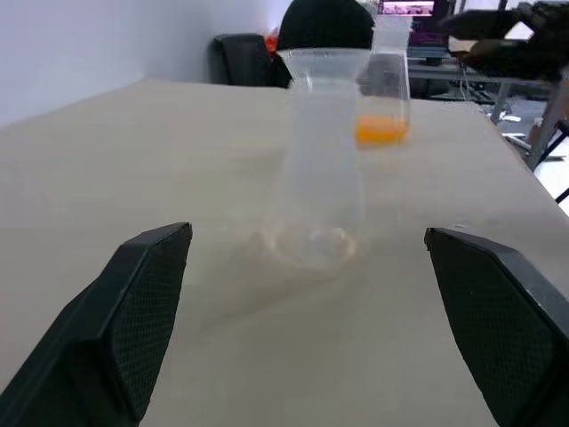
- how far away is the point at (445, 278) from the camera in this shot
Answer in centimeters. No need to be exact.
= 9
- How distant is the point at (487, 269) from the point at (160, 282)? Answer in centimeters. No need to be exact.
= 7
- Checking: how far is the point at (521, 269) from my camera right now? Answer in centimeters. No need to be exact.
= 7
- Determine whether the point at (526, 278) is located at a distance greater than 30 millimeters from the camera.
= yes
